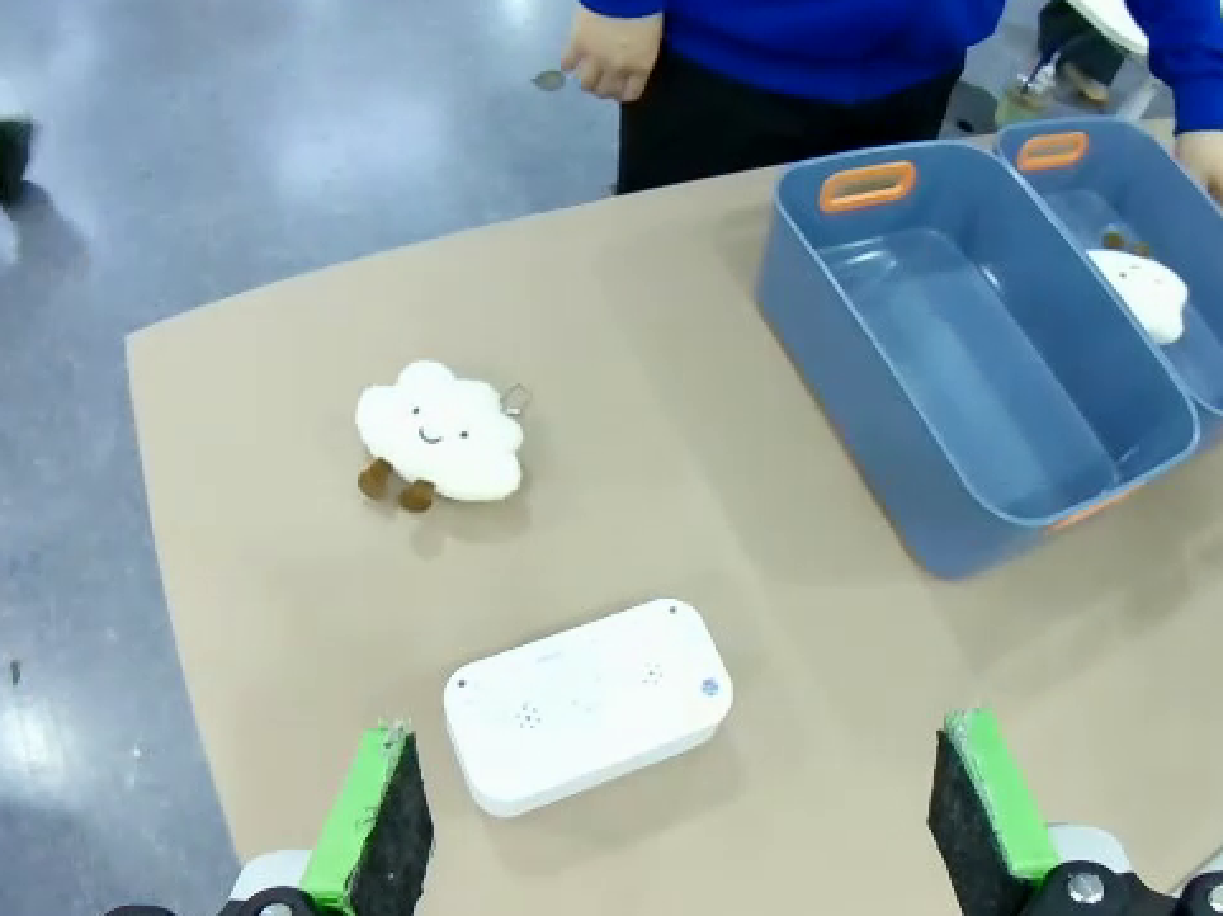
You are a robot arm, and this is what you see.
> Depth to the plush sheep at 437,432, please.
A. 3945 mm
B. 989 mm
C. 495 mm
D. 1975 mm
C.
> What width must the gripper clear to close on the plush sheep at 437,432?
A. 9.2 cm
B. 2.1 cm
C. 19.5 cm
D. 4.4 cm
A.
